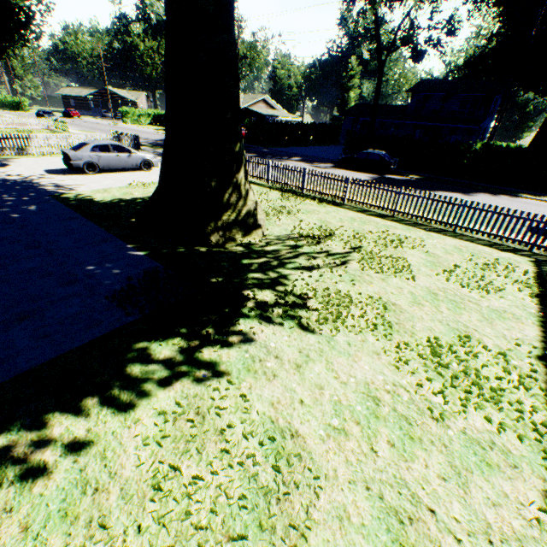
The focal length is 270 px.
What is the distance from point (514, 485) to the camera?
10.6ft

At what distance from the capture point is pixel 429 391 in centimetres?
429

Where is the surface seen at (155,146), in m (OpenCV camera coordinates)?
(-11.69, -12.62, 27.20)

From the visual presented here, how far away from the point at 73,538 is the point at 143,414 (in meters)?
1.25

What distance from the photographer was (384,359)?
4820 mm

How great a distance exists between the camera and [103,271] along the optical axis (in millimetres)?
6637

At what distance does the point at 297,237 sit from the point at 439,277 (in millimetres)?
4413

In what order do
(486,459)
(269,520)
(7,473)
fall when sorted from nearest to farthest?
(269,520)
(7,473)
(486,459)

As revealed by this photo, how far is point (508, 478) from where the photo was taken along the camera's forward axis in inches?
130

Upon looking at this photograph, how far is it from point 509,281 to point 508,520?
6841 mm

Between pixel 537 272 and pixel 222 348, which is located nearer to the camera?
pixel 222 348

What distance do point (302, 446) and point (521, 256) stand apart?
1056cm

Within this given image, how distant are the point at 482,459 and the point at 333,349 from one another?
2365mm

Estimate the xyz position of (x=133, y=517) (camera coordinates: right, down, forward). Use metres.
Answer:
(-1.39, 2.43, 2.72)

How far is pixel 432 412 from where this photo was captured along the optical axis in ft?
13.0

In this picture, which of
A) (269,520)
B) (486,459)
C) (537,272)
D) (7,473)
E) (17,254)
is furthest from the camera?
(537,272)

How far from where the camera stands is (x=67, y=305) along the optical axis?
5438 mm

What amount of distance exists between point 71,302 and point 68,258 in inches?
85.7

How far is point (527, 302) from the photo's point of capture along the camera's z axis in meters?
6.84

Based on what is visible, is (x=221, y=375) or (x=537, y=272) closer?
(x=221, y=375)

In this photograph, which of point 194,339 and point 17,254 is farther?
point 17,254

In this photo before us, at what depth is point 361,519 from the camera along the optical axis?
112 inches

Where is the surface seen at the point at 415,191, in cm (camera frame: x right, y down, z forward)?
(610, -353, 1172)
